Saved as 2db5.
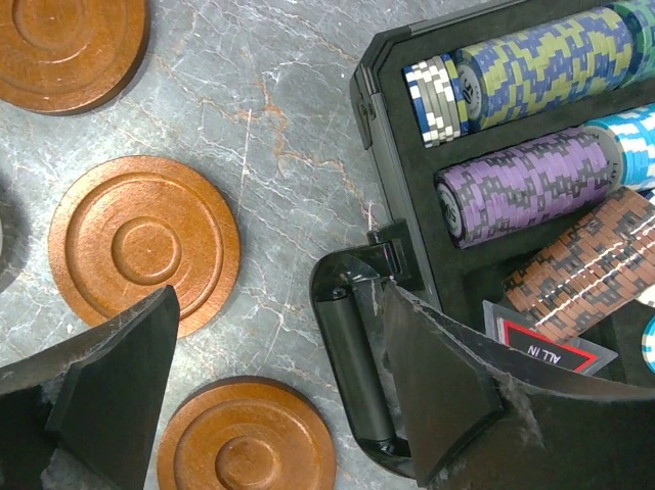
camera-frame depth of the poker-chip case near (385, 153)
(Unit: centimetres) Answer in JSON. {"estimate_cm": 22.0}
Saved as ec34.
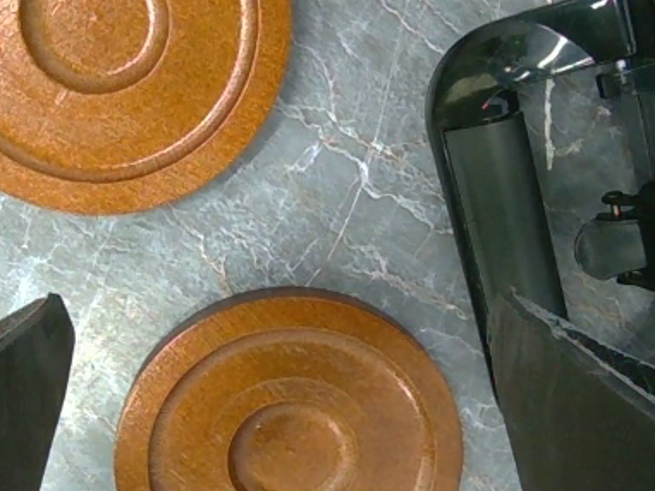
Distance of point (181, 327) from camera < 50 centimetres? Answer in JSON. {"estimate": true}
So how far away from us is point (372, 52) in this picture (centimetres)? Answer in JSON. {"estimate_cm": 22.0}
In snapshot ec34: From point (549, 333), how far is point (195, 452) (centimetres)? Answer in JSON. {"estimate_cm": 14.3}
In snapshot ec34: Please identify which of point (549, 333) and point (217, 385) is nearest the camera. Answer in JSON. {"estimate": "point (549, 333)"}
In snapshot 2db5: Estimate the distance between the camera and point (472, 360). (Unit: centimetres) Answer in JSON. {"estimate_cm": 8.7}
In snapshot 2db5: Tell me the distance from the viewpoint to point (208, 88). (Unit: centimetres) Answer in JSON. {"estimate_cm": 25.2}
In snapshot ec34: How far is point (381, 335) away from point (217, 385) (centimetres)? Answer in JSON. {"estimate_cm": 5.2}
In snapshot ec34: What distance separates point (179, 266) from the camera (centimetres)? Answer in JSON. {"estimate_cm": 22.7}
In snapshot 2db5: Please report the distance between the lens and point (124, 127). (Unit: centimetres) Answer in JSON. {"estimate_cm": 24.8}
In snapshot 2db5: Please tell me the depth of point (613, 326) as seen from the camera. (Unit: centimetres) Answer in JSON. {"estimate_cm": 23.6}
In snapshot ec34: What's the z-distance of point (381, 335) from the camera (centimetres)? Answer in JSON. {"estimate_cm": 22.8}
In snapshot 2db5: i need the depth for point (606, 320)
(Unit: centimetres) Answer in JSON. {"estimate_cm": 23.8}
